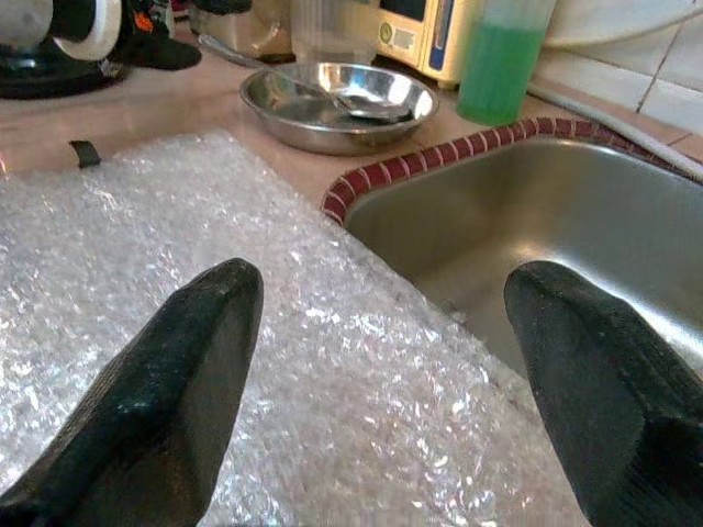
| estimated depth of the surface at (492, 172) | 413 millimetres |
| the surface at (221, 226) z-depth | 232 millimetres |
| estimated 3D distance, the surface at (689, 34) to the surface at (111, 379) | 544 millimetres |
| more distant: the surface at (111, 379) or the surface at (576, 55) | The surface at (576, 55) |
| the surface at (689, 34) distance to camera | 411 millimetres |
